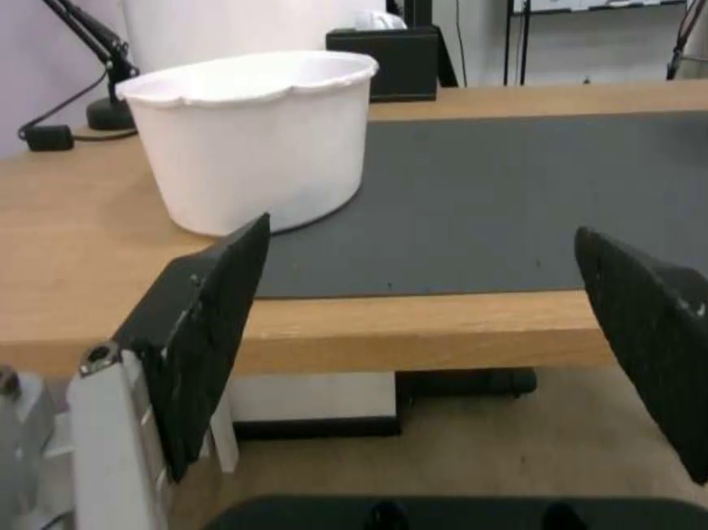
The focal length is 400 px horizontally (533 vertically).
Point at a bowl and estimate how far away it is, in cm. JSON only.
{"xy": [247, 136], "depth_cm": 29.7}
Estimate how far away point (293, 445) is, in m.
1.17
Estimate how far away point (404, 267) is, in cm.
30.2
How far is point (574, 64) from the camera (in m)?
2.93
